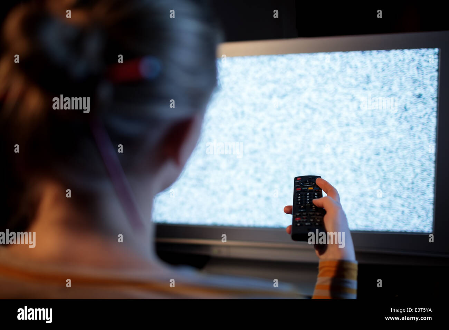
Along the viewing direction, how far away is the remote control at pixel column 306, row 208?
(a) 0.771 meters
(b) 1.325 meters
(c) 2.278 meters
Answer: (a) 0.771 meters
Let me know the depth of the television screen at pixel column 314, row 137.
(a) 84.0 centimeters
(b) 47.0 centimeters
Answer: (a) 84.0 centimeters
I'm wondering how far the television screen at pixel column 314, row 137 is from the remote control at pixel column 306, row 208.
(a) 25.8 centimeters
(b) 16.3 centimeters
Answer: (b) 16.3 centimeters
